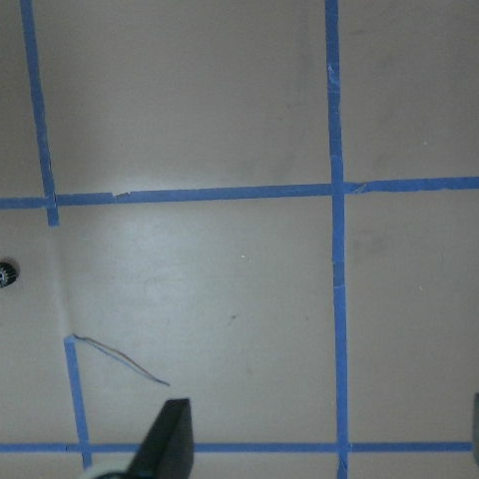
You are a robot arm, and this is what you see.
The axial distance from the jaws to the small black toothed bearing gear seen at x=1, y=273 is 9.8 inches.
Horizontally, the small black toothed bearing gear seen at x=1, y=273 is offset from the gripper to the left.
